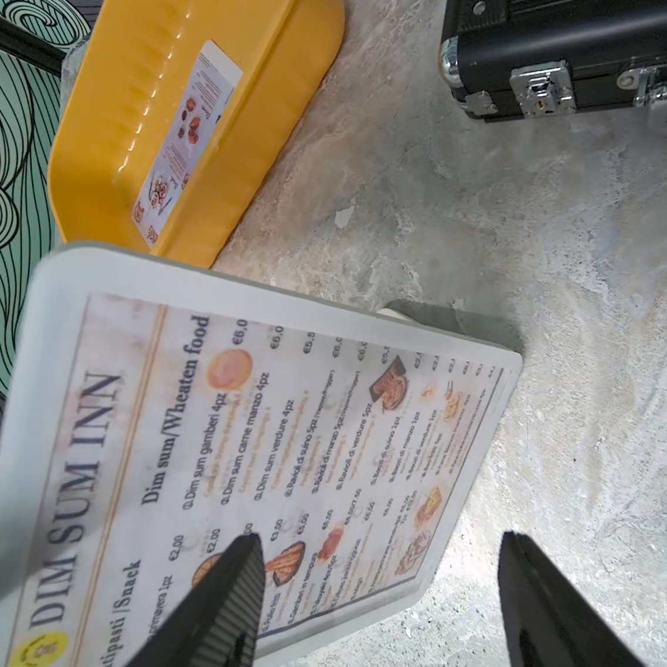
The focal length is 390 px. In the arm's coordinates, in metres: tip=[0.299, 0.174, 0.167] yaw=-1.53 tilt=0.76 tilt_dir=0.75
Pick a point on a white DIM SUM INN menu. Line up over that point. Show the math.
White DIM SUM INN menu: at (230, 425)
Where the gripper would land: (520, 446)
Gap right in the picture ~ -0.061 m
Gap up in the picture ~ 0.025 m
Picture right, in the arm's axes = (cos(yaw), sin(yaw)) = (cos(-1.53), sin(-1.53)) = (0.041, -0.999)
Picture up, in the arm's axes = (-sin(yaw), cos(yaw)) = (0.999, 0.041)
Move = gap right * picture right + gap up * picture up = -0.061 * (0.041, -0.999) + 0.025 * (0.999, 0.041) = (0.022, 0.062) m
Target = tip + move = (0.299, 0.174) + (0.022, 0.062) = (0.321, 0.236) m
Length of the move = sqrt(0.022**2 + 0.062**2) = 0.066 m
Lined up to begin with (within 0.02 m)? 0.066 >= 0.02, so no
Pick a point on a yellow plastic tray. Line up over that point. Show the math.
Yellow plastic tray: at (274, 27)
Where the gripper would land: (520, 446)
Gap right in the picture ~ -0.136 m
Gap up in the picture ~ 0.255 m
Picture right, in the arm's axes = (cos(yaw), sin(yaw)) = (cos(-1.53), sin(-1.53)) = (0.041, -0.999)
Picture up, in the arm's axes = (-sin(yaw), cos(yaw)) = (0.999, 0.041)
Move = gap right * picture right + gap up * picture up = -0.136 * (0.041, -0.999) + 0.255 * (0.999, 0.041) = (0.249, 0.146) m
Target = tip + move = (0.299, 0.174) + (0.249, 0.146) = (0.548, 0.320) m
Length of the move = sqrt(0.249**2 + 0.146**2) = 0.289 m
Lined up to begin with (within 0.02 m)? 0.289 >= 0.02, so no
